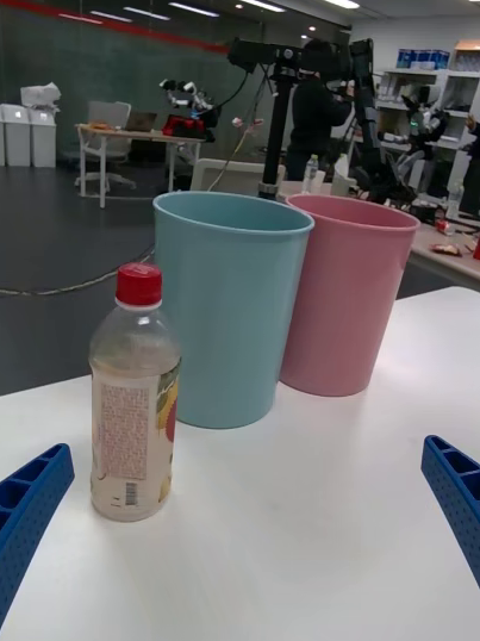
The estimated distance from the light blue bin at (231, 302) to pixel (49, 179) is 5952mm.
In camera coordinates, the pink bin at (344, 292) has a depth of 525mm.
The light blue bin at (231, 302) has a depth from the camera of 437mm.
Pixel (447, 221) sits 2365mm from the camera.
